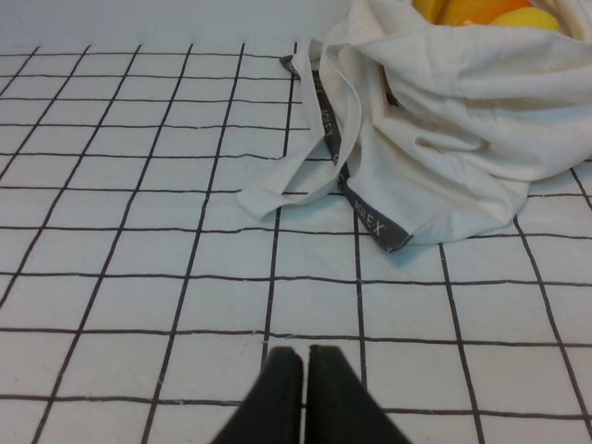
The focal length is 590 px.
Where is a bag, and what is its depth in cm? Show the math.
Location: (509, 93)
Edges: (473, 25), (473, 234)
Apparent size = 234 - 25 = 209 px
True size ≈ 11.8 cm
Depth = focal length × true size / apparent size = 590 × 11.8 / 209 = 33.3 cm
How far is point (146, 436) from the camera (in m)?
0.26
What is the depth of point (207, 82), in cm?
49.3
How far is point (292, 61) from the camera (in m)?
0.48
